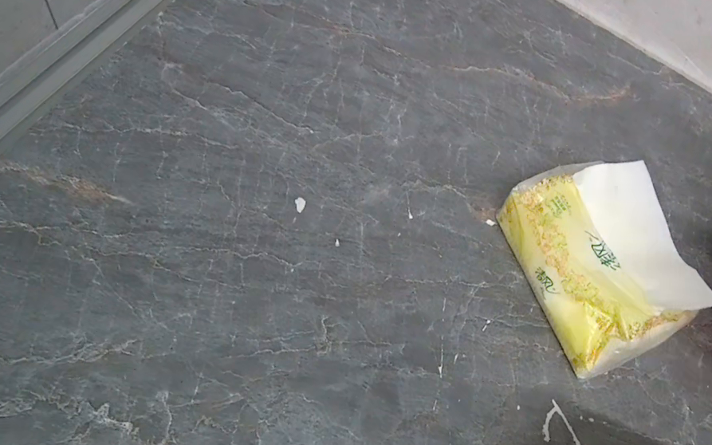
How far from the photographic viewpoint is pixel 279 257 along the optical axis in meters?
0.35

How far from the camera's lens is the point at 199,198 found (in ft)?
1.19

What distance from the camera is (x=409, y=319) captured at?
33.4 centimetres

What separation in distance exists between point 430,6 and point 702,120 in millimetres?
275

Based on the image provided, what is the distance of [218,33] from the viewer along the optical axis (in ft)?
1.42

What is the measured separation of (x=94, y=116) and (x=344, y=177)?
0.15m

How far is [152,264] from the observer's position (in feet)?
1.11

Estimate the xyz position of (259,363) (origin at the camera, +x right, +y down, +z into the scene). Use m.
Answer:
(-0.050, 0.074, 0.313)

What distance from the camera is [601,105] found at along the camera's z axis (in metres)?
0.46

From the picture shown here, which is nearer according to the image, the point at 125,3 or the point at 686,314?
the point at 686,314

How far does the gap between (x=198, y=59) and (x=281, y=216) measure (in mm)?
129

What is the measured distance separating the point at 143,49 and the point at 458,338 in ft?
0.91

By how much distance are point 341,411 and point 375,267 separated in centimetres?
8.8

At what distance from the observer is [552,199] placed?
339 millimetres

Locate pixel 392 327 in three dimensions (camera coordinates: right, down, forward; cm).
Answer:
(2.4, 6.1, 33.0)

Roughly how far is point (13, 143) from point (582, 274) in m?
0.34

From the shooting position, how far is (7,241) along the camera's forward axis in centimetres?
33.7

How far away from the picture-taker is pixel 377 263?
0.35 metres

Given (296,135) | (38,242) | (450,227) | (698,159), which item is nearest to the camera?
(38,242)

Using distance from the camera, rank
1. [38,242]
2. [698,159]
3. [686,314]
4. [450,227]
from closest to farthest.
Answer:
[686,314], [38,242], [450,227], [698,159]

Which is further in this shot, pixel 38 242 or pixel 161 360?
pixel 38 242

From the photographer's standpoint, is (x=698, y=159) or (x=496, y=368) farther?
(x=698, y=159)

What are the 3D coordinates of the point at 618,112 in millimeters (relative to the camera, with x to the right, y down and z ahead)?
(237, -95, 455)
